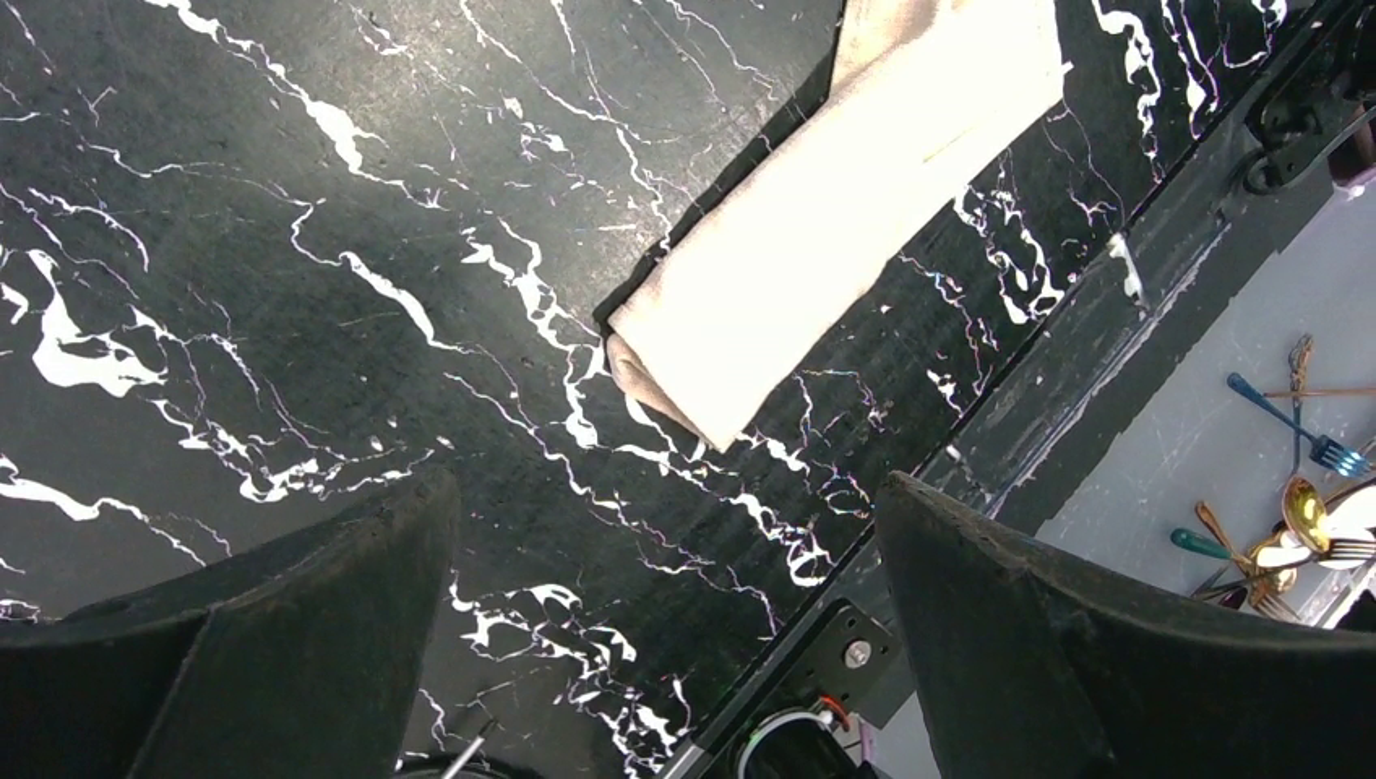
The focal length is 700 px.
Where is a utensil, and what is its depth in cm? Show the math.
Location: (1302, 503)
Edges: (1289, 481), (1323, 551)
Apparent size = √((1323 - 1289)² + (551 - 481)²) = 78 px
True size ≈ 6.8 cm
Depth = focal length × true size / apparent size = 700 × 6.8 / 78 = 61.0 cm
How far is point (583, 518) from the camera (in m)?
0.352
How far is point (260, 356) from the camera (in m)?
0.278
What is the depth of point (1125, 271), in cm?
45.0
